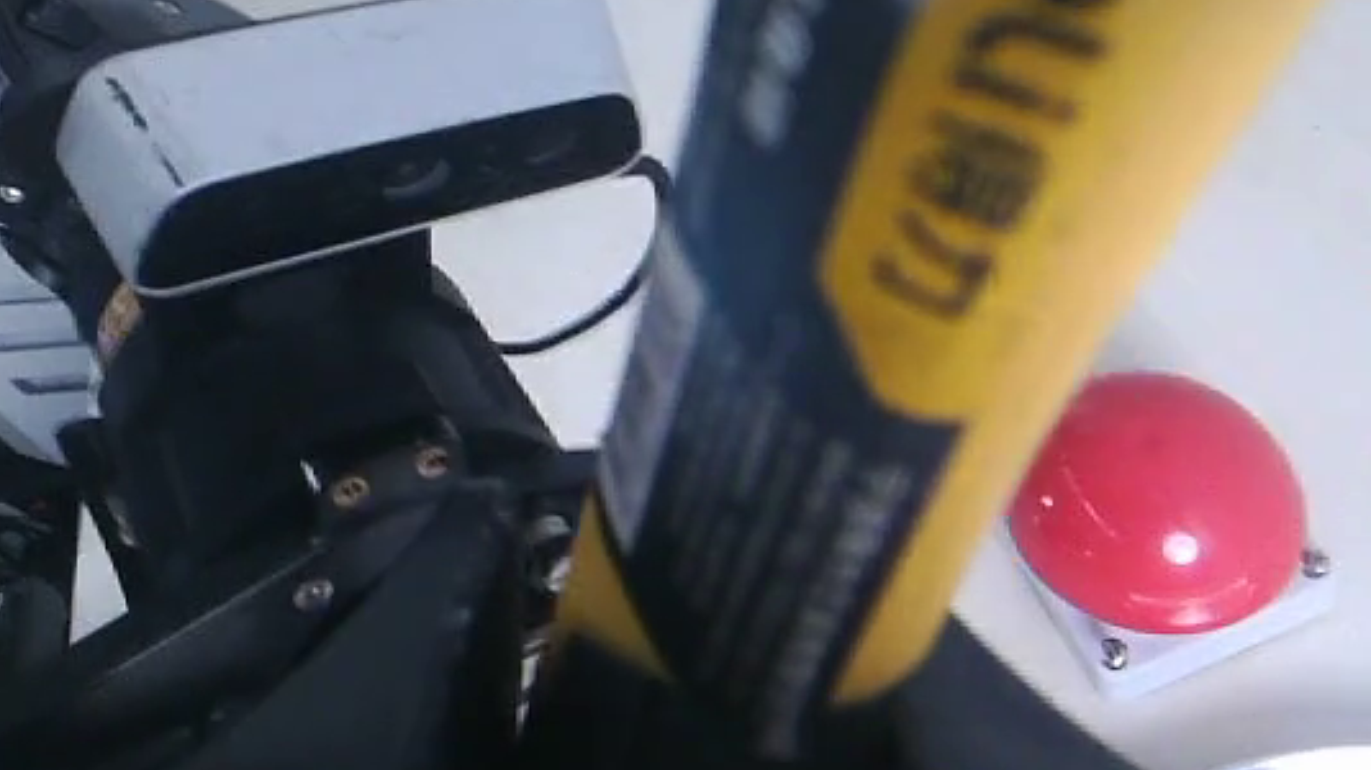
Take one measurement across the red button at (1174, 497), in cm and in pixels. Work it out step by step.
Physical size ≈ 8.1 cm
Endpoints: (1108, 623), (1227, 398)
Size in the image = √((1227 − 1108)² + (623 − 398)²) = 255 px
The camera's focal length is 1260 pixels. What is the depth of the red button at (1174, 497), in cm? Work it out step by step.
Distance = focal length × physical size / size in the image = 1260 × 8.1 / 255 = 40.0 cm
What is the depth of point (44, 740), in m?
0.158
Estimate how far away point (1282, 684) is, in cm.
40.9
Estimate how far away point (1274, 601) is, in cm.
39.2
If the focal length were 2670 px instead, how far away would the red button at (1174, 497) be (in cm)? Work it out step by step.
Distance = focal length × physical size / size in the image = 2670 × 8.1 / 255 = 84.8 cm
